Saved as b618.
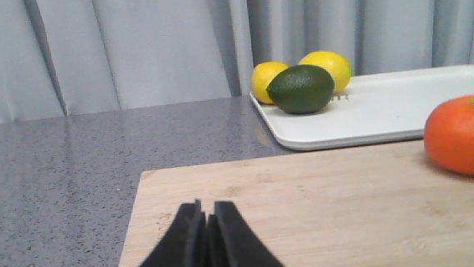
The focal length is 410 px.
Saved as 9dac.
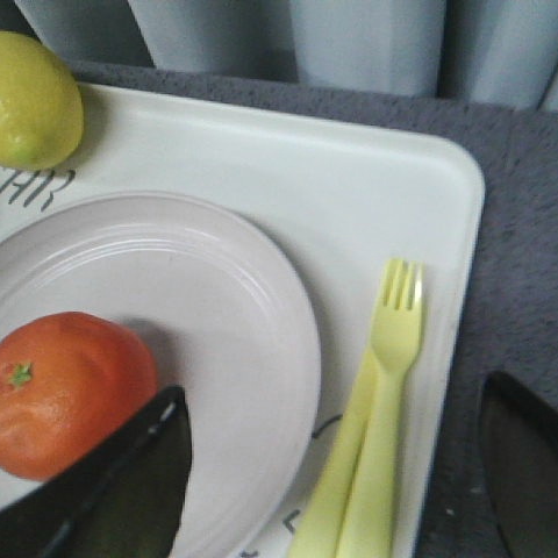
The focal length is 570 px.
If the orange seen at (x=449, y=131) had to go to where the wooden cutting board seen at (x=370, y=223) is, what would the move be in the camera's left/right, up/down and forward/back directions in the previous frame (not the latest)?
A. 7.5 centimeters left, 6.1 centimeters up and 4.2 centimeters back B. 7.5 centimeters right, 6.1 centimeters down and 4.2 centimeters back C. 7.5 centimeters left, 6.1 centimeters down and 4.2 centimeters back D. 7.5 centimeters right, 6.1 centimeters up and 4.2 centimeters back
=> C.
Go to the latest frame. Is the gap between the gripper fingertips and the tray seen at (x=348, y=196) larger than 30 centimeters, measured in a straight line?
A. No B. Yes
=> A.
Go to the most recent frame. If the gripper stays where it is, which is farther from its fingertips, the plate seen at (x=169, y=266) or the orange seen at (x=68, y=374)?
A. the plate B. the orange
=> A.
